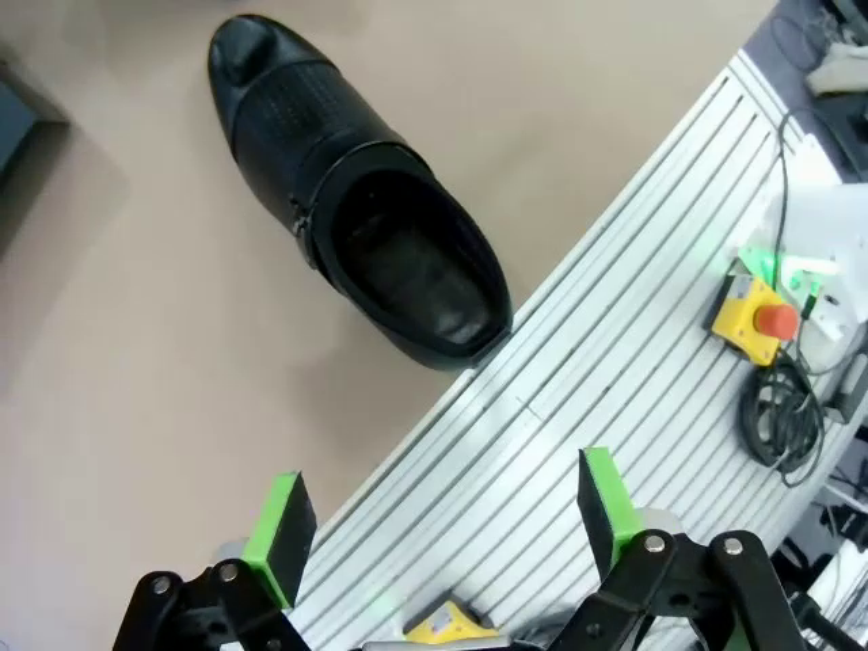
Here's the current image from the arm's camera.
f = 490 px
Ignore everything else; how wide is the black shoe?
(A) 36mm
(B) 74mm
(C) 152mm
(B)
Depth of the black shoe from the viewer?
(A) 256mm
(B) 182mm
(A)
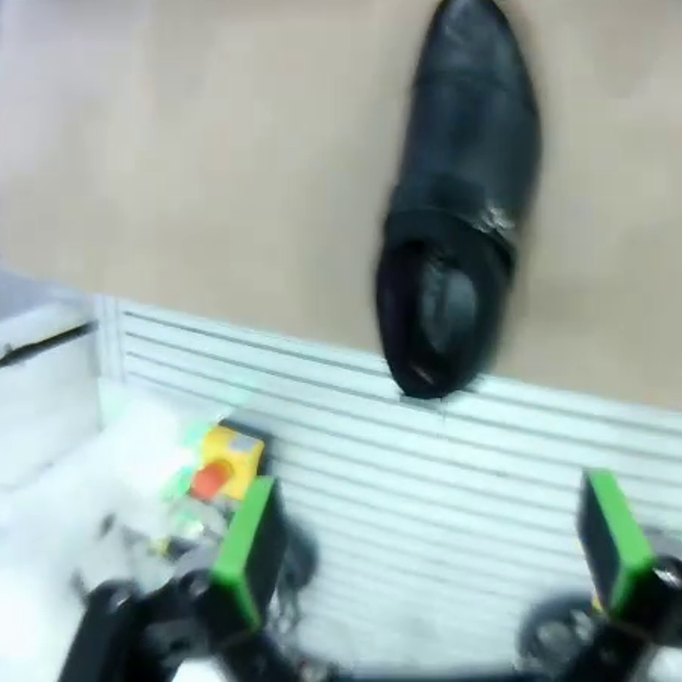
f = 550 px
Depth of the black shoe at (473, 146) from the viewer?
(A) 166mm
(B) 301mm
(B)
